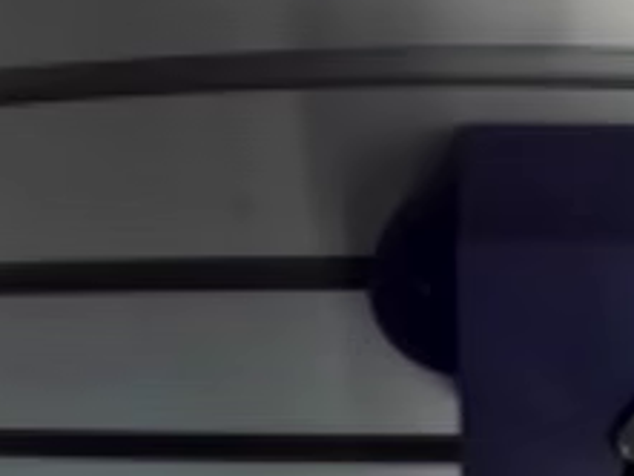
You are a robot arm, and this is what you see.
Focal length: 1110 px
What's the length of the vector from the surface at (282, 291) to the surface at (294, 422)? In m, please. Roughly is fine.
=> Looks like 0.04 metres.
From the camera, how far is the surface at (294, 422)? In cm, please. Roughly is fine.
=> It's about 28 centimetres away.
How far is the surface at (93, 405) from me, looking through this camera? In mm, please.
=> Its depth is about 289 millimetres.
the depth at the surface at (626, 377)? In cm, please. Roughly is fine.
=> The depth is 19 centimetres.
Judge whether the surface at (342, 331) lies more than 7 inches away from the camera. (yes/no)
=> Yes
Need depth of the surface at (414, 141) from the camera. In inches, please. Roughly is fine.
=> Depth: 10 inches.
